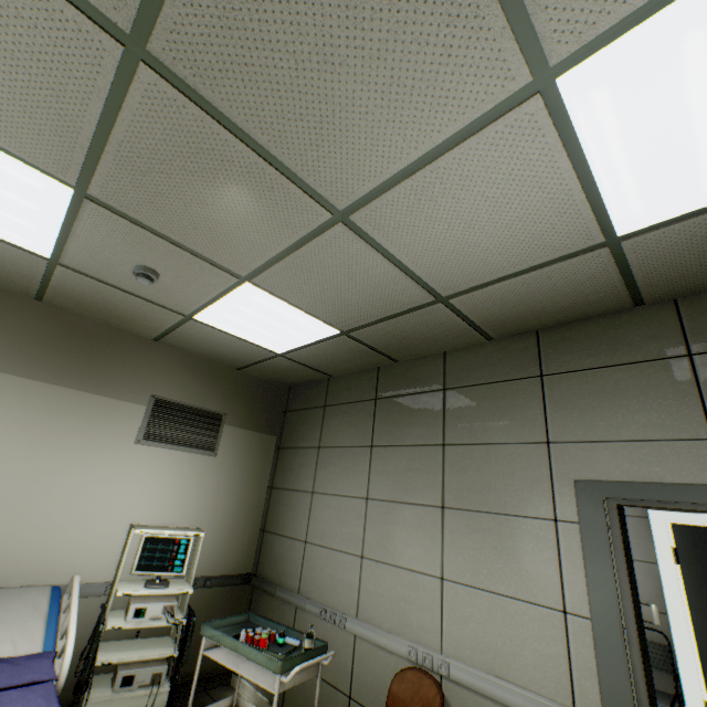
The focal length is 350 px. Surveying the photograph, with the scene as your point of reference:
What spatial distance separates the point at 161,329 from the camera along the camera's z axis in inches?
140

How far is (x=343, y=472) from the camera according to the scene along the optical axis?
12.1 feet

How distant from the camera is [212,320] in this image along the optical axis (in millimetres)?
3229

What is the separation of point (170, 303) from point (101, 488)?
1908mm

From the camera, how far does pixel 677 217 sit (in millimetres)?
1662

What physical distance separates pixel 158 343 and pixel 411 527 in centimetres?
323

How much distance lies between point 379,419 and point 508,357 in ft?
4.56

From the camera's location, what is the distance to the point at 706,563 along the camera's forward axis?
151 inches

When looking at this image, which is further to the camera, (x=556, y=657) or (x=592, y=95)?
(x=556, y=657)

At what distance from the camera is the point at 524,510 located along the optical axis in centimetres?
240

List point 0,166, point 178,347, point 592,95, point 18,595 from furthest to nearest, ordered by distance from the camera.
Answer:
point 178,347 > point 18,595 > point 0,166 > point 592,95

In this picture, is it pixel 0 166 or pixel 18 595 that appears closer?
pixel 0 166

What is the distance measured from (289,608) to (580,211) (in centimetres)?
412

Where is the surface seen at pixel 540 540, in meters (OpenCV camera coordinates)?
(1.20, 1.20, 2.27)

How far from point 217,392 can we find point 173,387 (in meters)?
0.50

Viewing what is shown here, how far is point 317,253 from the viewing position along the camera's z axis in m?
2.17

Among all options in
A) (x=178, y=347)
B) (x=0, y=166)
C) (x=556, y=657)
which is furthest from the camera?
(x=178, y=347)

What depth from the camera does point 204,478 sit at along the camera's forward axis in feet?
13.1

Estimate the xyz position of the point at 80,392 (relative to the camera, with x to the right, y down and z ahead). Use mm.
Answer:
(-2586, 371, 3344)

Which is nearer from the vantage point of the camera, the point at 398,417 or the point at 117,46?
the point at 117,46

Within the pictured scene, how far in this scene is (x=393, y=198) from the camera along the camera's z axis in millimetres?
1720

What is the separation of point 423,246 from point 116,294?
2.56 meters

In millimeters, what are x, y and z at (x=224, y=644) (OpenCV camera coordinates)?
(-949, 2145, 2605)
